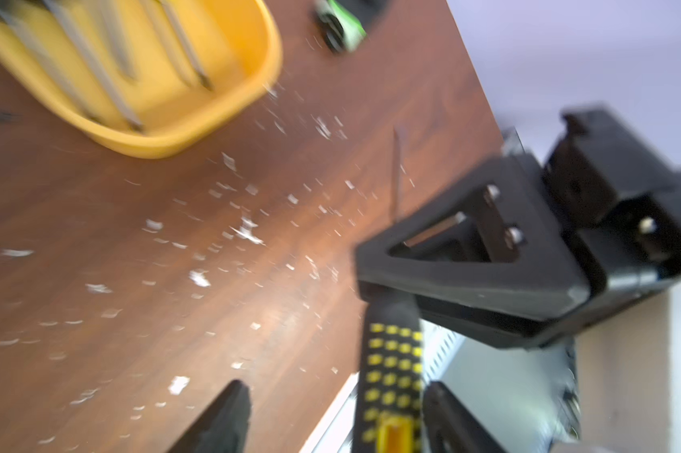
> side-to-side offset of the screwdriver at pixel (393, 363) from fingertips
2.2 cm right
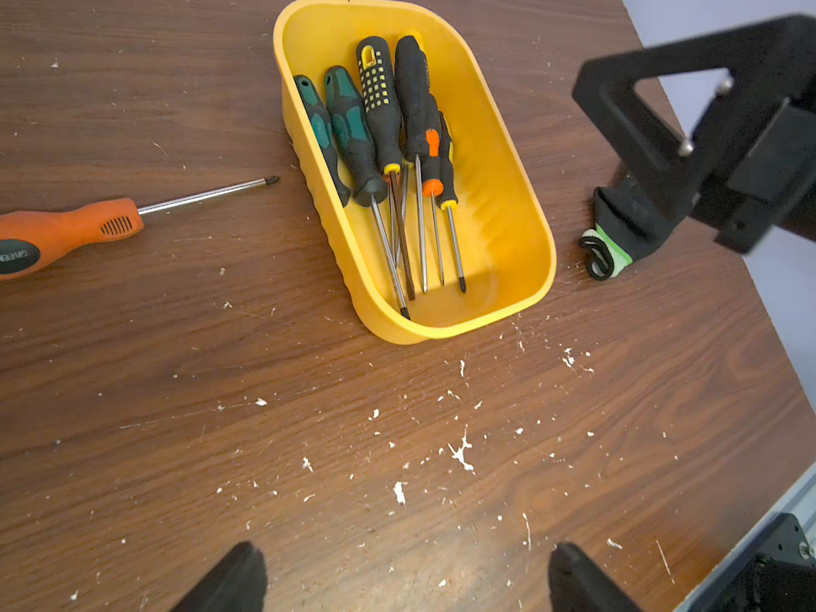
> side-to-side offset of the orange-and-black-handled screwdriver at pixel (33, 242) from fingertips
20.2 cm left
